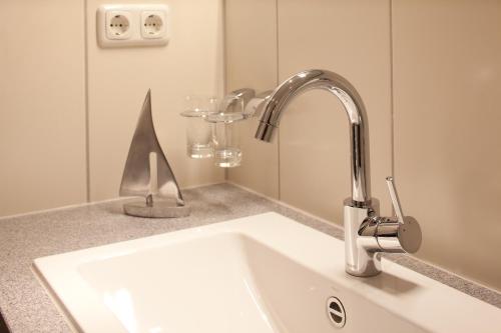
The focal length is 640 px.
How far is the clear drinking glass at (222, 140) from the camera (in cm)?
126.4
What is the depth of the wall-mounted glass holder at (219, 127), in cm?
127.1
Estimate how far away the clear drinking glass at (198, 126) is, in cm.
127.3
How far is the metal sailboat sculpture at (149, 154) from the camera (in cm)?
122.7
